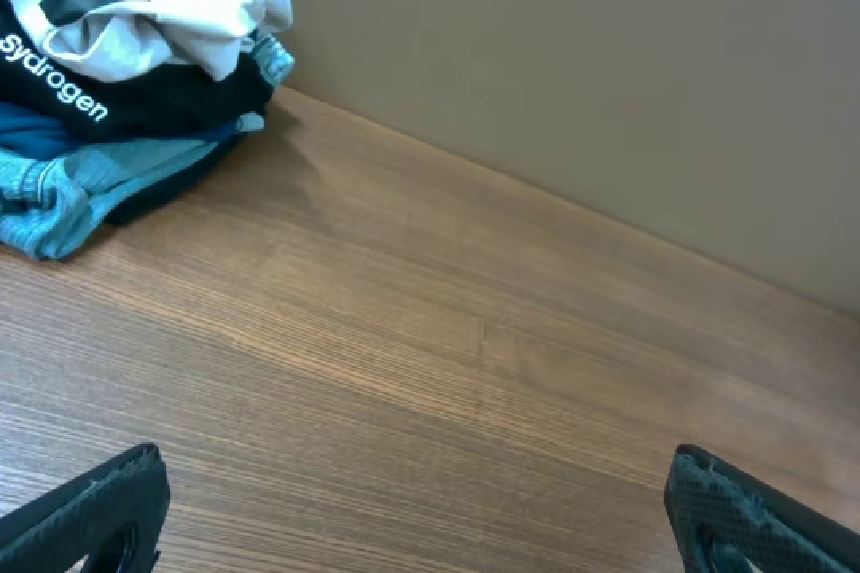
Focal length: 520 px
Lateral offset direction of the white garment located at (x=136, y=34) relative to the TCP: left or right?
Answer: Left.
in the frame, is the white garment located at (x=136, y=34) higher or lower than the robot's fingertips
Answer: Higher.
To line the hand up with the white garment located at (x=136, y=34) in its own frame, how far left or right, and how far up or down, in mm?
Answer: 160 millimetres left, 73 millimetres up.
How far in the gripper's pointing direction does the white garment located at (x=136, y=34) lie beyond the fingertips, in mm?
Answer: 249 millimetres.
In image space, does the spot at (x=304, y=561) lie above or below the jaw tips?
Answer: Below.
